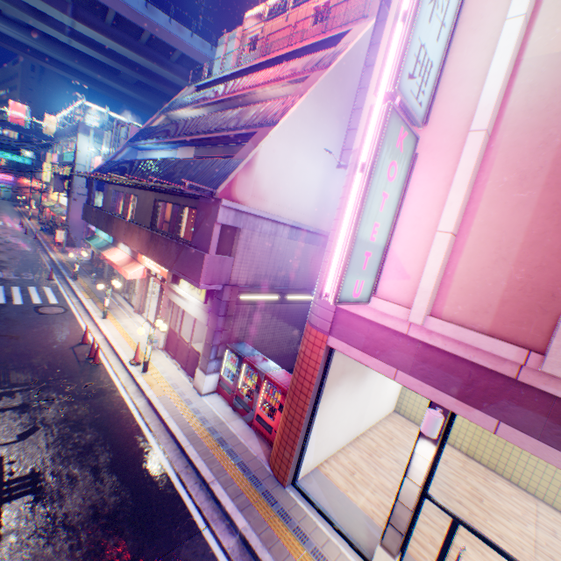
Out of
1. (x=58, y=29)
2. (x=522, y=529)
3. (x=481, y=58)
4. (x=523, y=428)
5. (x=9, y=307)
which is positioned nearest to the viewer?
(x=523, y=428)

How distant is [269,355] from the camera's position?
43.2 ft

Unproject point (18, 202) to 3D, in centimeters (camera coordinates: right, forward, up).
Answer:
(-5778, 6194, 1732)

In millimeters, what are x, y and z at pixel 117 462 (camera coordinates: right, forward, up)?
(-4341, 7449, -4830)

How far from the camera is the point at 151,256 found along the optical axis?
12.4 m

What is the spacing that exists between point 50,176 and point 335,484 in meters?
50.2

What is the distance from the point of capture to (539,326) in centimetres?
438

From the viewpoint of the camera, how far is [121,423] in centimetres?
874

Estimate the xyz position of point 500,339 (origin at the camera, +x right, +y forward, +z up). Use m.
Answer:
(3.62, 4.62, -0.97)

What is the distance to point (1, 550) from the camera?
5195mm

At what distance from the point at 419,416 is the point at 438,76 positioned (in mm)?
12474

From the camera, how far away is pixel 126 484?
6941 mm

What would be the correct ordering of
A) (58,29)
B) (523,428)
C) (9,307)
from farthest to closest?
(58,29) → (9,307) → (523,428)

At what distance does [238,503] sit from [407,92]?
9474mm

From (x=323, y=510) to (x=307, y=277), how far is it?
8.76m

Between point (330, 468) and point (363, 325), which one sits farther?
point (330, 468)

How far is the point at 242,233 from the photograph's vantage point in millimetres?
10109

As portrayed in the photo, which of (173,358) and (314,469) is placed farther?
(173,358)

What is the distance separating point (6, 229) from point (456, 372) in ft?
147

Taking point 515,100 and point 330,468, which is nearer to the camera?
point 515,100

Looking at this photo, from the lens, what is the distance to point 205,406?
1019cm

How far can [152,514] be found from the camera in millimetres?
6398

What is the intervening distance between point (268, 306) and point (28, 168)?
80.5 meters
